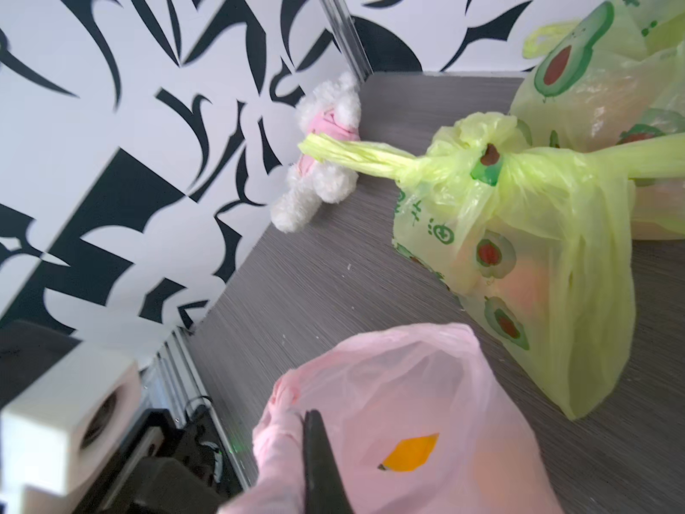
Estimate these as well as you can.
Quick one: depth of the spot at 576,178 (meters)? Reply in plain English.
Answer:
The spot at 576,178 sits about 0.190 metres away.
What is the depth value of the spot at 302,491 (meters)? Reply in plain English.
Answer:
0.063 metres, roughly.
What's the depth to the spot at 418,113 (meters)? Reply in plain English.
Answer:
It's roughly 0.550 metres from the lens.
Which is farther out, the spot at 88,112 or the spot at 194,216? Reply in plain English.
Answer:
The farther one is the spot at 194,216.
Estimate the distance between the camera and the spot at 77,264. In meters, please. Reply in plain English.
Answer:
Estimated at 0.465 metres.
